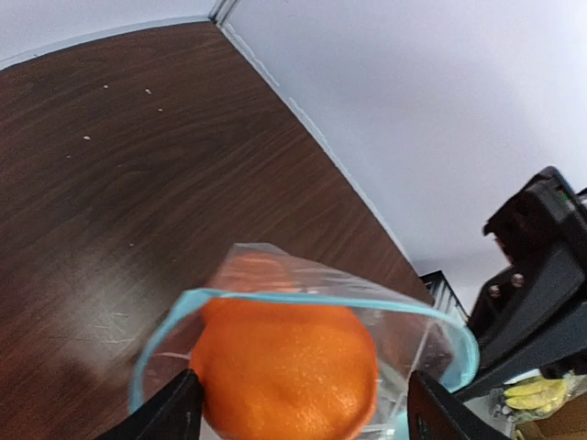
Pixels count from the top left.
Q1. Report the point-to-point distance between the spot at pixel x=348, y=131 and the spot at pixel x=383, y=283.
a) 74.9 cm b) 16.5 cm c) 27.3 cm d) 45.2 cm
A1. c

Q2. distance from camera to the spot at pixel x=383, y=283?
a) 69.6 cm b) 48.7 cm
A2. b

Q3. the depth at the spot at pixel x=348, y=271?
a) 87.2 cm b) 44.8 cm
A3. b

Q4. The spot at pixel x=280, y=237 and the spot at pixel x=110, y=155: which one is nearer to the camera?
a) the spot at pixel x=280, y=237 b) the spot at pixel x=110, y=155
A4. b

